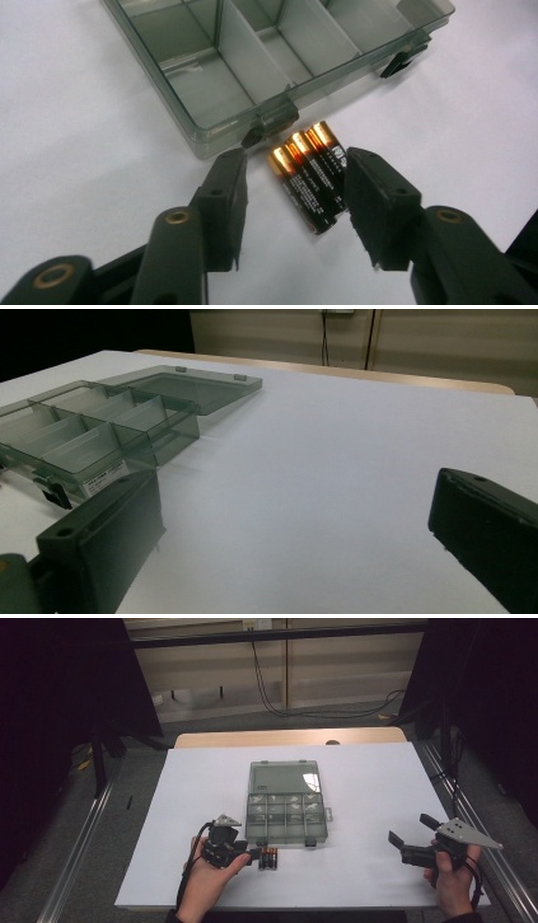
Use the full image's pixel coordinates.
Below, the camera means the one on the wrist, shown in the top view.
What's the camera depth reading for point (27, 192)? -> Approx. 12.4 cm
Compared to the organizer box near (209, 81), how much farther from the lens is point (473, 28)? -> Approx. 9.4 cm
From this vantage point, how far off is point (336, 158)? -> Approx. 15.3 cm
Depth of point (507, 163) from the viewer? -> Approx. 20.8 cm
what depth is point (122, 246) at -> Approx. 12.5 cm
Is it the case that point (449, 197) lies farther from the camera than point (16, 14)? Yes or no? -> Yes
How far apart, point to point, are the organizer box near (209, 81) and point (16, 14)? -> Approx. 10.9 cm
